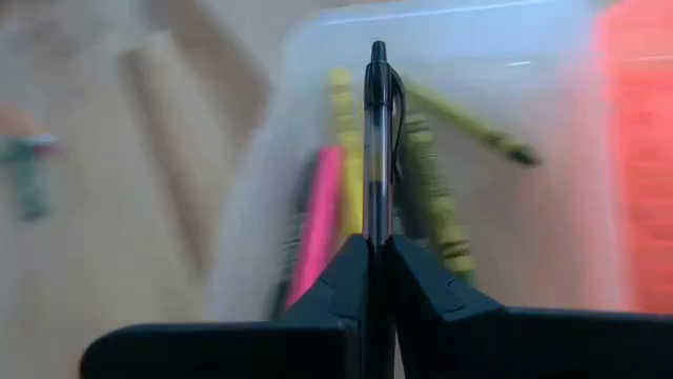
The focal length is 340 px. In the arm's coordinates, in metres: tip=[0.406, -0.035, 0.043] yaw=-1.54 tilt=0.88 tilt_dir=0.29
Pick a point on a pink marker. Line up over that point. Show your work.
Pink marker: pixel (317, 225)
Where the gripper would land: (399, 280)
Offset right in the image ≈ -0.033 m
Offset up in the image ≈ 0.024 m
Image right, in the arm's axes = (cos(yaw), sin(yaw)) = (cos(-1.54), sin(-1.54)) = (0.031, -1.000)
Image up, in the arm's axes = (-sin(yaw), cos(yaw)) = (1.000, 0.031)
Move = offset right × image right + offset up × image up = -0.033 × (0.031, -1.000) + 0.024 × (1.000, 0.031) = (0.023, 0.034) m
Goal = tip + move = (0.406, -0.035) + (0.023, 0.034) = (0.429, -0.001) m
Distance to move = √(0.023² + 0.034²) = 0.041 m
Lined up before the move (within 0.02 m)? 0.041 ≥ 0.02, so no
